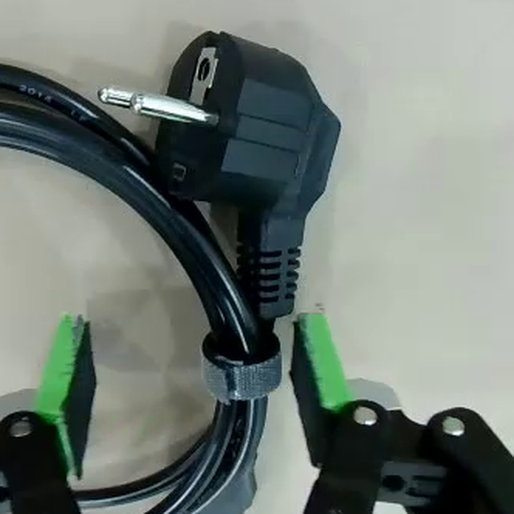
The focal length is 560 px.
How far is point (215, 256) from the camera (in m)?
0.134
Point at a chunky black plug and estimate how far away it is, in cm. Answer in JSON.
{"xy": [248, 132], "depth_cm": 11.3}
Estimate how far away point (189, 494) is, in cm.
15.6
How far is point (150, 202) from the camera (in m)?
0.133
